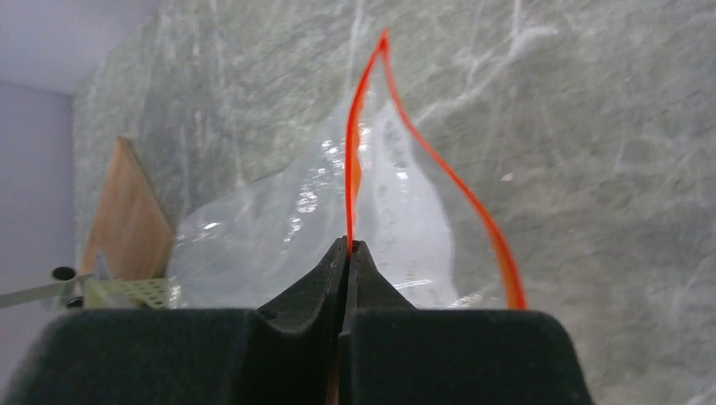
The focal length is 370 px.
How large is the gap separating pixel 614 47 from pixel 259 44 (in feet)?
0.933

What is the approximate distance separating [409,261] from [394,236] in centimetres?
1.9

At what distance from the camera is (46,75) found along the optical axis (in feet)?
2.228

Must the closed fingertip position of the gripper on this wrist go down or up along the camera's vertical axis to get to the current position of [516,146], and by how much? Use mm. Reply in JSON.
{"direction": "up", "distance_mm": 48}

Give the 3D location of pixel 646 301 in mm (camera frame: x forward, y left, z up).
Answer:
(162, -126, -45)

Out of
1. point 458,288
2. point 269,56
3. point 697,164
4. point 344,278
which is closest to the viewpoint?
point 344,278

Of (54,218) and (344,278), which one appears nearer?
(344,278)

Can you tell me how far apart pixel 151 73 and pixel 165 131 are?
0.094 metres

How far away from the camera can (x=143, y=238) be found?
0.476m

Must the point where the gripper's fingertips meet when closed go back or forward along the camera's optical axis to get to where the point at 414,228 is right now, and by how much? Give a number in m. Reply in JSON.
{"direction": "forward", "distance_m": 0.085}

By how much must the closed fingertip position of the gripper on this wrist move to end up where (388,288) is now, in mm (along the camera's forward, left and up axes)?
(-57, -12, -3)

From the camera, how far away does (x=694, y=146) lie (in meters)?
0.152

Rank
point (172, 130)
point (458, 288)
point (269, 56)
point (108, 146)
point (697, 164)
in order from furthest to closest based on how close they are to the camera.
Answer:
point (108, 146) > point (172, 130) > point (269, 56) > point (458, 288) > point (697, 164)

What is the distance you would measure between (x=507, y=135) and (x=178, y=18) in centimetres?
43.3

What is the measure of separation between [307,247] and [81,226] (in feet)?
2.073

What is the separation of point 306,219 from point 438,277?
0.123 meters

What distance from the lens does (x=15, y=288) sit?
464mm

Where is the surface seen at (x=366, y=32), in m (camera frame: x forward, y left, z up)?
(0.261, -0.002, 0.120)

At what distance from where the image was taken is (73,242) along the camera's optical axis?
29.24 inches

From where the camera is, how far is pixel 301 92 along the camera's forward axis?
304 millimetres

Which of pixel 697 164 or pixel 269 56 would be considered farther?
pixel 269 56

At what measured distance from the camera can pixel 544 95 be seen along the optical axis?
18.8cm

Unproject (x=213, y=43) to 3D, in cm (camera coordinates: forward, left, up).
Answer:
(39.2, 16.3, 17.0)

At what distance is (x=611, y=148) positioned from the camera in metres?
0.170

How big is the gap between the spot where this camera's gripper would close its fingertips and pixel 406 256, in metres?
0.096

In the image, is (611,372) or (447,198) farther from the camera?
(447,198)

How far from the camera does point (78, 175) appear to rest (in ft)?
2.300
